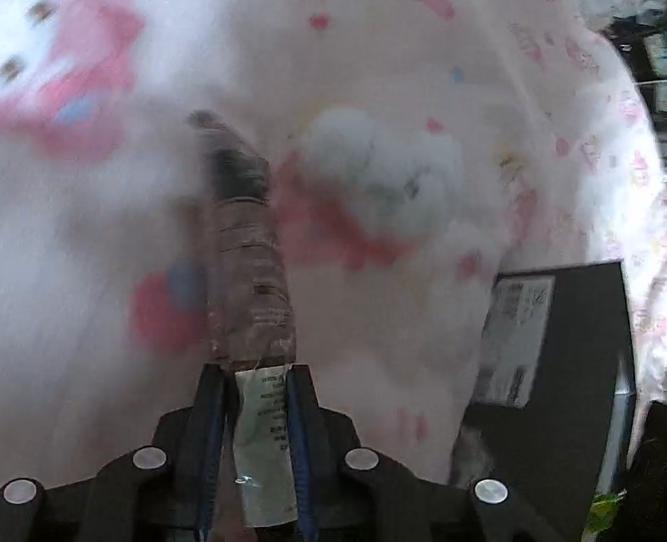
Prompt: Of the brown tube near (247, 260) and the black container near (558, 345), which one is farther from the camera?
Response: black container

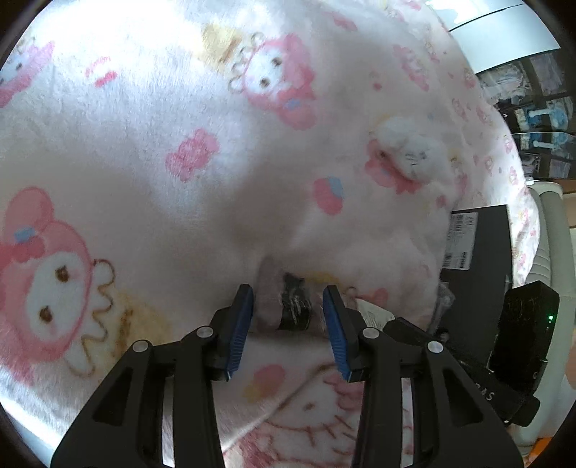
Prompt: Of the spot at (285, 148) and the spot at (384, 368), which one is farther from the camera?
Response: spot at (285, 148)

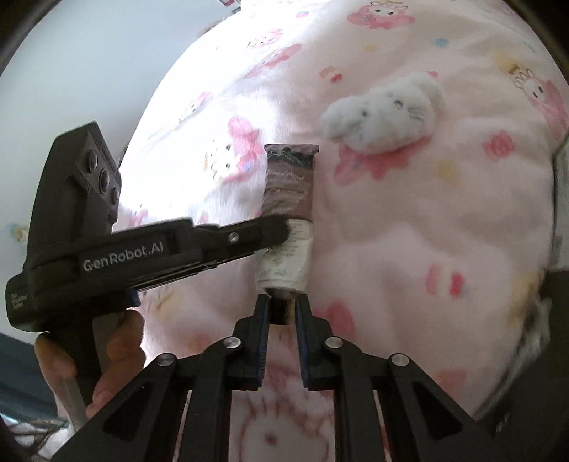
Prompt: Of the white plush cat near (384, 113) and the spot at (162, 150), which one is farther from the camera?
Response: spot at (162, 150)

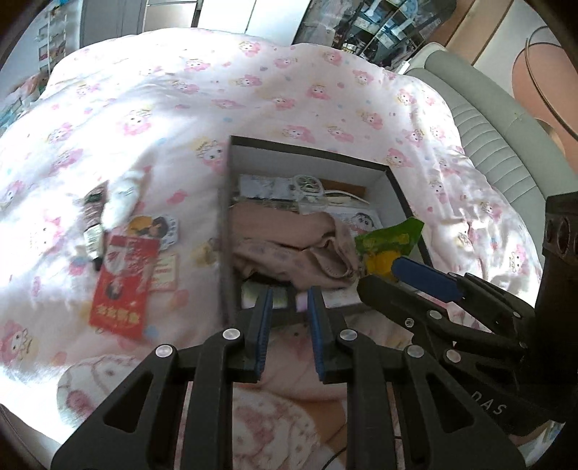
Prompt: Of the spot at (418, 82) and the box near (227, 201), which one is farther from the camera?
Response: spot at (418, 82)

